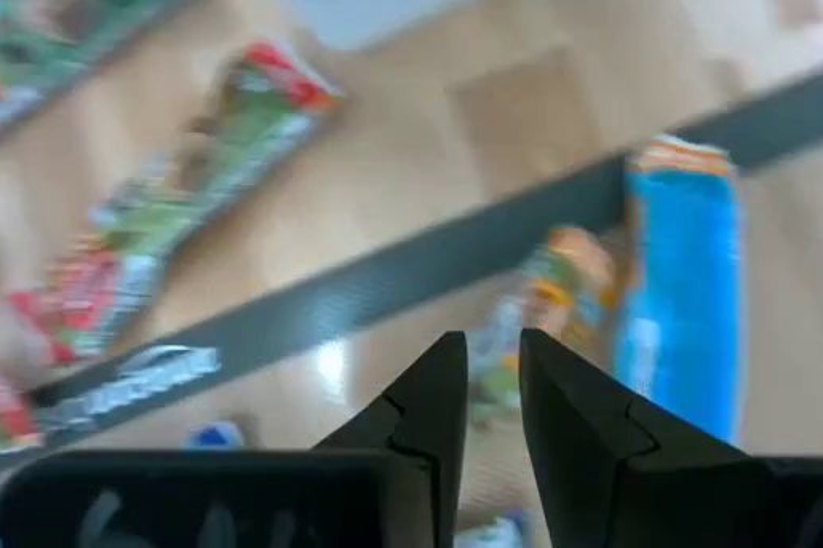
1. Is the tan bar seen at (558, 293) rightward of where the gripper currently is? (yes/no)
Yes.
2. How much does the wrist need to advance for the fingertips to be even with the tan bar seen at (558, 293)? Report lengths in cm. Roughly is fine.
5 cm.
